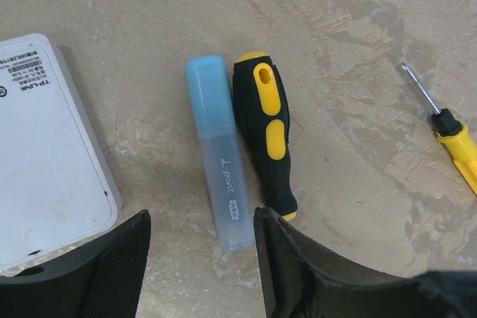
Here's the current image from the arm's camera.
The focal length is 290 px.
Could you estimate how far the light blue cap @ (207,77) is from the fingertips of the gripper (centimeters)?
7.5 centimeters

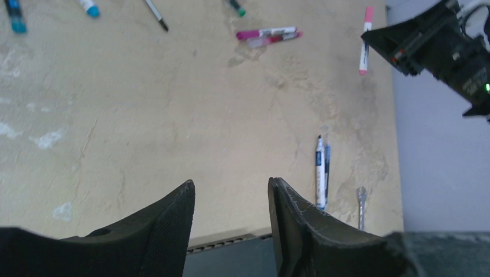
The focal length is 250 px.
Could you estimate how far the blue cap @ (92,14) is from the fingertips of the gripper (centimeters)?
24.5 centimeters

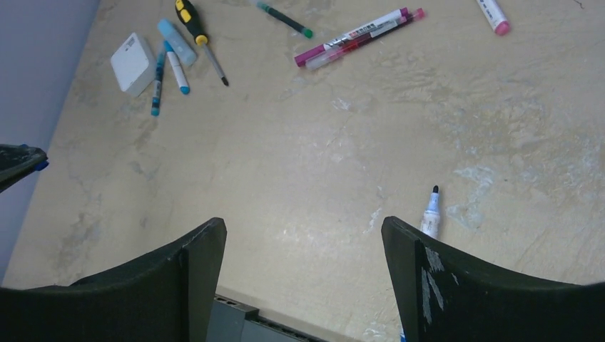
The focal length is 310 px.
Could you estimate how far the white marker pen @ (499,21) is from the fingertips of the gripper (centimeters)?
28.8 centimeters

